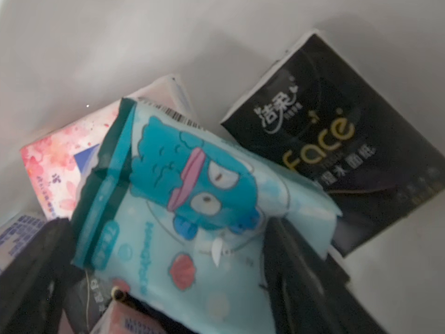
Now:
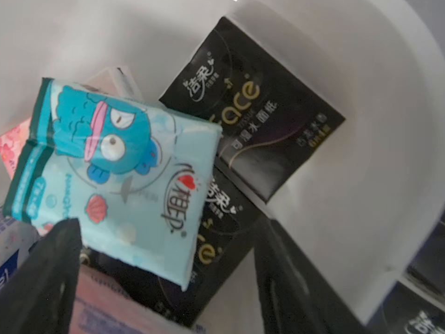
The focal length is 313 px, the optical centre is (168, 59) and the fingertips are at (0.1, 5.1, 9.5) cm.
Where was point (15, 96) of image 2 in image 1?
[44, 100]
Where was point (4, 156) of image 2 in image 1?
[31, 171]
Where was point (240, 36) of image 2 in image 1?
[334, 61]
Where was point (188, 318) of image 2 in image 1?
out of view
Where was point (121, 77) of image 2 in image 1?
[178, 91]
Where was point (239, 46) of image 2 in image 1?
[332, 73]
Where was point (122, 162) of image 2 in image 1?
[214, 219]
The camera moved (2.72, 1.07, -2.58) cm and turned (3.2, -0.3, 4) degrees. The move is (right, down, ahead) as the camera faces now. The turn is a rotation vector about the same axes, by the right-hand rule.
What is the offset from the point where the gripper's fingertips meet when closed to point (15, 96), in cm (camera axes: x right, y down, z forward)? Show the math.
In image 1: (44, 100)
Lens distortion: small
Corrected for the turn = (44, 100) rotated by (-3.2, 0.3, -4) degrees = (48, 126)
Disparity in x = 48 - 15 = 33 px
Pixels from centre = 48 - 168 = -120 px
Depth = (focal length * move right - pixels from centre * move ahead) / disparity = (313 * 2.72 - (-120) * (-2.58)) / 33 = (851.36 - 309.6) / 33 = 541.76 / 33 = 16.4 cm
Right of the camera = (x - centre x) * depth / focal length = (15 - 168) * 16.4 / 313 = -8.0 cm
Down from the camera = (y - centre y) * depth / focal length = (96 - 59) * 16.4 / 313 = 1.9 cm
Offset = (right, down, depth) - fingertips = (-8.0, 1.9, 16.4) - (0.1, 5.1, 9.5) = (-8.1, -3.2, 6.9) cm
If I closed now, would that point be between the fingertips? no
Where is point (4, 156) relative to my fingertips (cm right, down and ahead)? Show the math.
In image 1: (31, 171)
Lens distortion: small
Corrected for the turn = (31, 171) rotated by (-3.2, 0.3, -4) degrees = (39, 200)
Disparity in y = 200 - 156 = 44 px
Pixels from centre = 200 - 59 = 141 px
Depth = (focal length * move down - pixels from centre * move ahead) / disparity = (313 * 1.07 - 141 * (-2.58)) / 44 = (334.91 - (-363.78)) / 44 = 698.69 / 44 = 15.9 cm
Right of the camera ~ -8.3 cm
Down from the camera ~ 4.6 cm
Offset = (right, down, depth) - fingertips = (-8.3, 4.6, 15.9) - (0.1, 5.1, 9.5) = (-8.4, -0.5, 6.4) cm
If I closed now, would that point be between the fingertips? no
